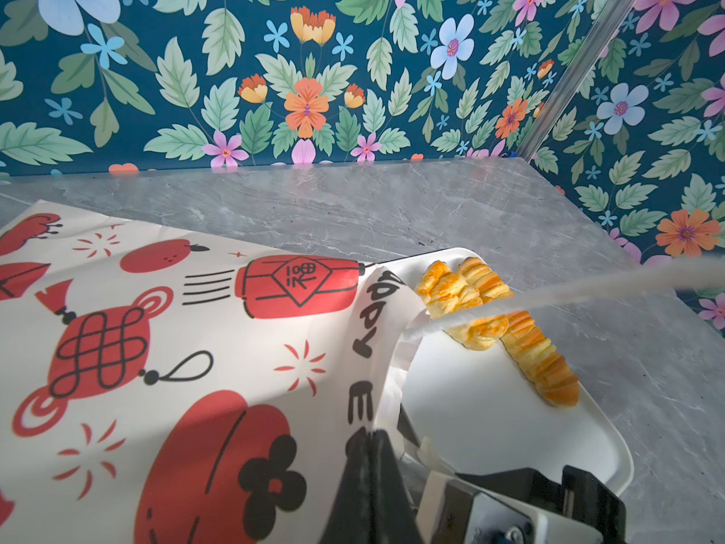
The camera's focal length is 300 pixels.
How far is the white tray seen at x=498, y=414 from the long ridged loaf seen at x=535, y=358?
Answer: 0.078 m.
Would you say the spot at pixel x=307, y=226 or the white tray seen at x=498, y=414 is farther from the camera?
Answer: The spot at pixel x=307, y=226.
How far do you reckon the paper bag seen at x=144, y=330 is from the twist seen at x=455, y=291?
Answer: 0.296 m.
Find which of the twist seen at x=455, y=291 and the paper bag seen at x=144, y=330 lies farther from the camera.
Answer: The twist.
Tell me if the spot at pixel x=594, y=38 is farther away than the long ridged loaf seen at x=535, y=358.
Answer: Yes.
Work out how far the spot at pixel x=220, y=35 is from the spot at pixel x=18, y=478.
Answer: 0.434 m.
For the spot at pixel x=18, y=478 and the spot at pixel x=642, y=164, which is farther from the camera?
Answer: The spot at pixel x=642, y=164.
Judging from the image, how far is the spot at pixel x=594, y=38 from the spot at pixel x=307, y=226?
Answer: 0.704 m.
